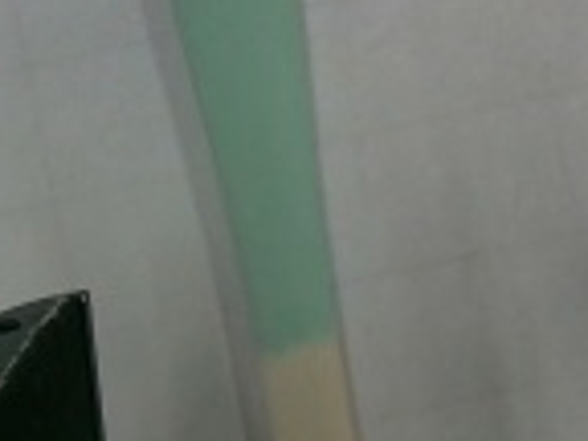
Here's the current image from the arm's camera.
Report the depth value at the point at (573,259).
That's 12.4 centimetres.
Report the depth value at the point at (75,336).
That's 9.2 centimetres.
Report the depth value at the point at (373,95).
That's 12.7 centimetres.
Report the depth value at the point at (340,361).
That's 12.3 centimetres.
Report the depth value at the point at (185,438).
That's 12.3 centimetres.
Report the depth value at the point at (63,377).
That's 8.8 centimetres.
